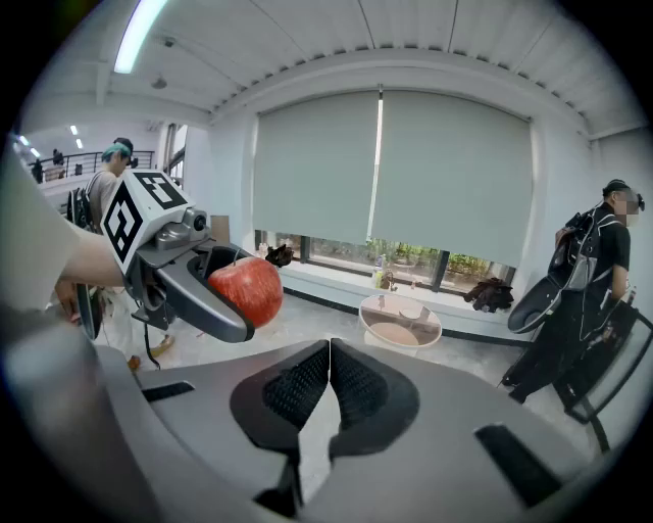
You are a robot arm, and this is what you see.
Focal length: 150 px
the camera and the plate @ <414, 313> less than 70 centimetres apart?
No.
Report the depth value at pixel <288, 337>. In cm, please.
I'd estimate 145.0 centimetres.
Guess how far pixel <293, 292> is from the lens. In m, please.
2.149 metres from the camera.
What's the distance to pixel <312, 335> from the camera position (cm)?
151.0 centimetres, roughly.
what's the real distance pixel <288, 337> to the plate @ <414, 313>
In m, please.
Roughly 1.211 metres.
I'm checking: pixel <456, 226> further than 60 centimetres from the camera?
Yes.
